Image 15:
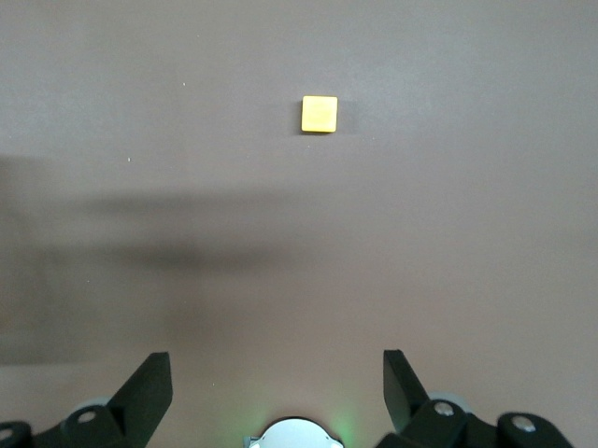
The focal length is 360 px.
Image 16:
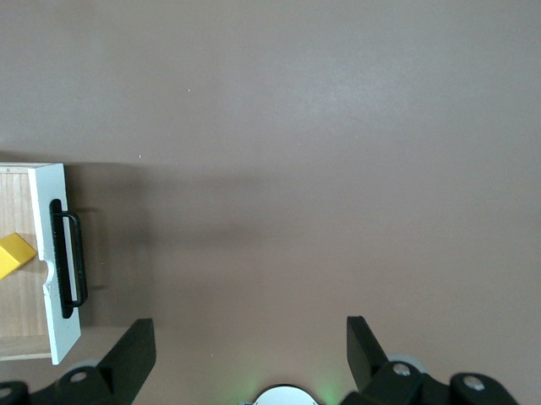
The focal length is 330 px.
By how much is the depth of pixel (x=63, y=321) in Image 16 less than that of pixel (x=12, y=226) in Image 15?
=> 8.8 centimetres.
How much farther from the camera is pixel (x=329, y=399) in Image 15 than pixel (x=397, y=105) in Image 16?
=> 12.1 centimetres.
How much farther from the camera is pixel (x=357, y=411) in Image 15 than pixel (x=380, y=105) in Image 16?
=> 12.5 centimetres.
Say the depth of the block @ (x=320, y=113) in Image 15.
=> About 53.8 centimetres.
